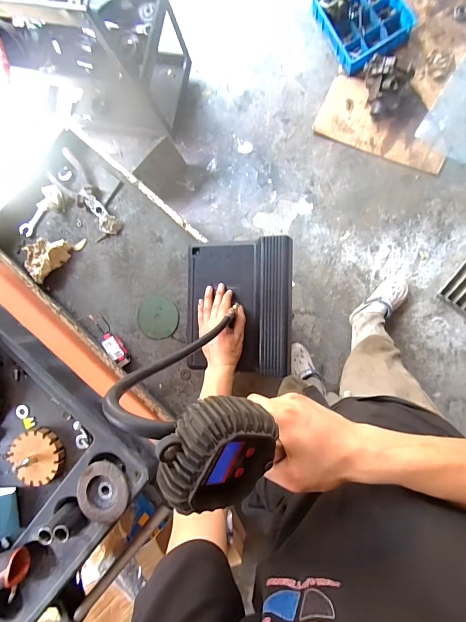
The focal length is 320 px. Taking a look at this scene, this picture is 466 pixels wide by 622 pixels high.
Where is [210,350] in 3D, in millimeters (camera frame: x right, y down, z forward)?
(-40, 69, 562)

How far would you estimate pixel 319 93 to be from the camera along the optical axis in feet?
3.916

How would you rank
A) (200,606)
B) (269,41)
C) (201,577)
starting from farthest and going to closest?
(269,41), (201,577), (200,606)

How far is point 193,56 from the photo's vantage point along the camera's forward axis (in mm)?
1216

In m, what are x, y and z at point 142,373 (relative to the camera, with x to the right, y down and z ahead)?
(-0.090, 0.062, 0.316)

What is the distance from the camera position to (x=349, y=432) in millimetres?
300

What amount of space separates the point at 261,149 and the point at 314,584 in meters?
1.317

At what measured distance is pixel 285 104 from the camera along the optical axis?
4.017 ft

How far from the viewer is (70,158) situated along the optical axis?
2.199ft

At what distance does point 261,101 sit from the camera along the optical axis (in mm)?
1226

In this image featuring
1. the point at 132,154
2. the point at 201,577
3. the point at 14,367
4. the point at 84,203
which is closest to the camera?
the point at 201,577

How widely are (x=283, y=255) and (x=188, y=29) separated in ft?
3.857

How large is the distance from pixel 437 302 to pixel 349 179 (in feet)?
1.881

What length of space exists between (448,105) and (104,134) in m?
1.283

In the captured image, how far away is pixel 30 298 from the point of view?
2.224 ft

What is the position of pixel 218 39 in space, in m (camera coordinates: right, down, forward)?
(-0.056, -1.041, 1.218)

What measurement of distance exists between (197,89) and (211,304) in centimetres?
106.7

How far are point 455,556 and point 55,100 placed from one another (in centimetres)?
156.4

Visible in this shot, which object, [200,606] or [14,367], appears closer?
[200,606]

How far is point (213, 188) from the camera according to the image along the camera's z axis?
4.219 feet

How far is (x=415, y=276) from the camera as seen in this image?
3.958 feet

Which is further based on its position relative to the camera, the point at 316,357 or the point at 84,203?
the point at 316,357

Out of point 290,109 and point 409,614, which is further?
point 290,109
